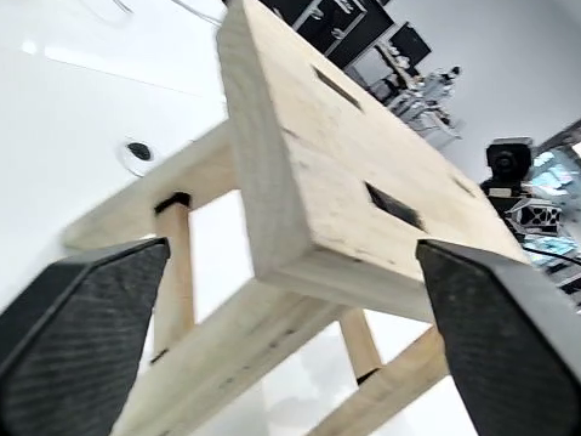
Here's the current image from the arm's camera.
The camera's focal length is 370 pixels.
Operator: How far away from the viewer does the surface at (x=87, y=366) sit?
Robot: From where the picture was taken, the surface at (x=87, y=366) is about 2.6 inches away.
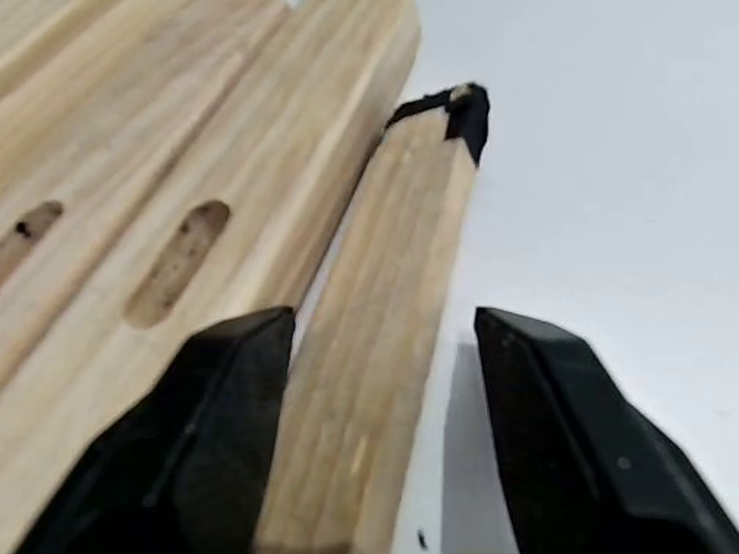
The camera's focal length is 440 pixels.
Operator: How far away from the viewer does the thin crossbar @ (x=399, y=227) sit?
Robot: From where the picture was taken, the thin crossbar @ (x=399, y=227) is about 4.3 inches away.
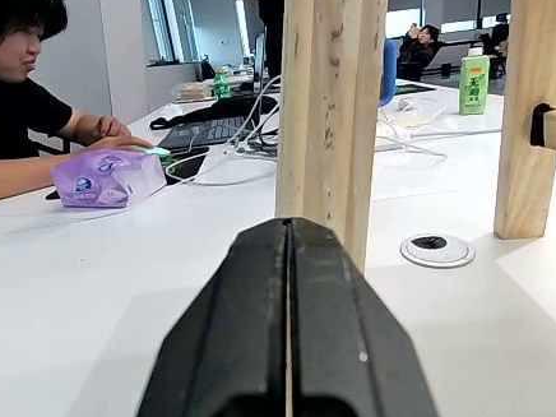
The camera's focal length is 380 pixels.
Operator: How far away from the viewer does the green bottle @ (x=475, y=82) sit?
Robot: From where the picture was taken, the green bottle @ (x=475, y=82) is about 33.6 inches away.
